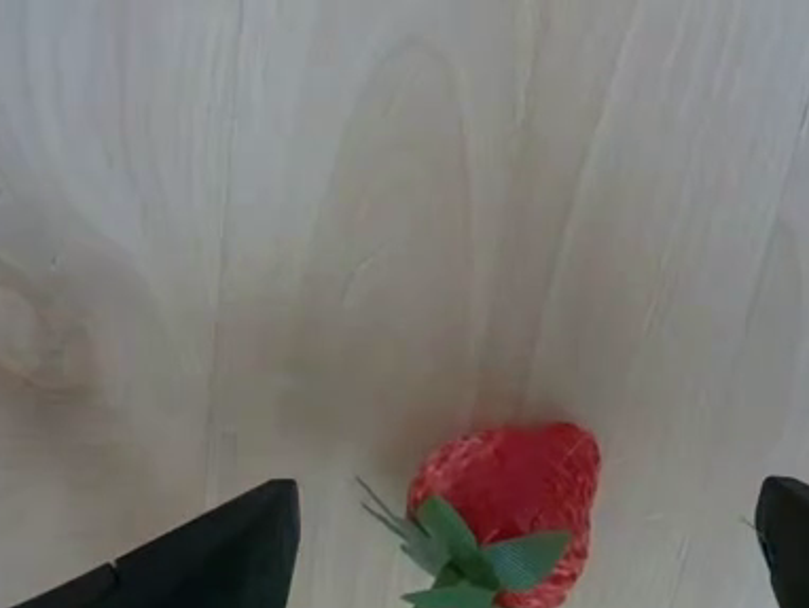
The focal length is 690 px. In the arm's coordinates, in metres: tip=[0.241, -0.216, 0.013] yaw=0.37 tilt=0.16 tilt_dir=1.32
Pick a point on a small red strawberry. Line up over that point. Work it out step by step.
Small red strawberry: pixel (500, 520)
Spot straight below the gripper: (510, 507)
Error right in the image: about -0.002 m
Error up in the image: about -0.002 m
Image right, in the arm's axes = (cos(yaw), sin(yaw)) = (cos(0.37), sin(0.37)) = (0.932, 0.362)
Image up, in the arm's axes = (-sin(yaw), cos(yaw)) = (-0.362, 0.932)
Move = error right * image right + error up * image up = -0.002 * (0.932, 0.362) + (-0.002) * (-0.362, 0.932) = (-0.001, -0.003) m
Target = tip + move = (0.241, -0.216) + (-0.001, -0.003) = (0.240, -0.219) m
Distance to move = sqrt((-0.001)^2 + (-0.003)^2) = 0.003 m
Lined up before the move (within 0.02 m)? 0.003 < 0.02, so yes
